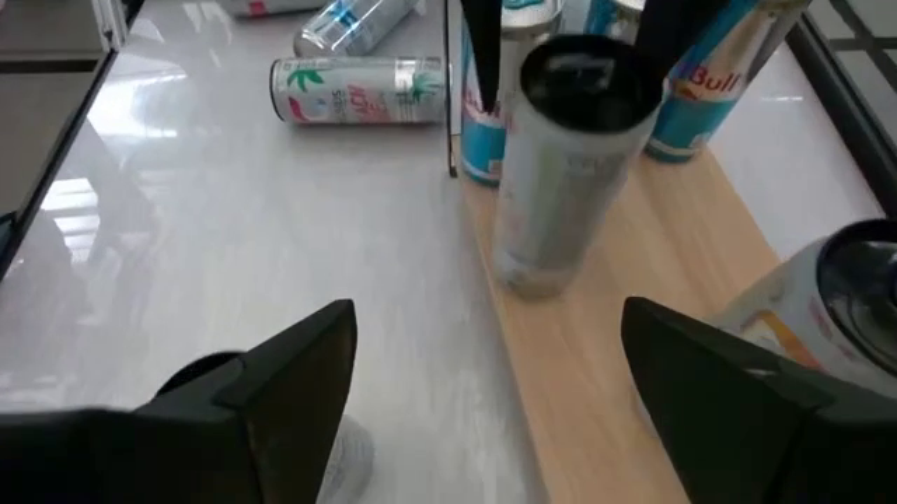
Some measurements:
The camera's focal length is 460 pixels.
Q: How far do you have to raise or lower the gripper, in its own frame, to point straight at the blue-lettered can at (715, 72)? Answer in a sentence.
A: The gripper's vertical error to the blue-lettered can at (715, 72), expressed in its own frame, is 6.1 cm up.
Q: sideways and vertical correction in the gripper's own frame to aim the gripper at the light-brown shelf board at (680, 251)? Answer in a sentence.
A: Move the gripper 15.0 cm right and 5.4 cm down.
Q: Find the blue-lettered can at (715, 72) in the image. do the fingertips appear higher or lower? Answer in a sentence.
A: In the image, the fingertips appear lower than the blue-lettered can at (715, 72).
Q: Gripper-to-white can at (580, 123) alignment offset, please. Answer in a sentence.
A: That's 4.0 cm right and 4.0 cm up.
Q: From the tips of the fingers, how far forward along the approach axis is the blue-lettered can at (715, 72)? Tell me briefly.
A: Estimated 19.7 cm.
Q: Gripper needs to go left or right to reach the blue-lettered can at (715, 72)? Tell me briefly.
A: Looks like right.
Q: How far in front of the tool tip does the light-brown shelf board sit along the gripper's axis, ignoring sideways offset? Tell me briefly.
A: The light-brown shelf board: 19.6 cm.
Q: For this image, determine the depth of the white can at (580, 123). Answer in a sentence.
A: I'd estimate 17.2 cm.
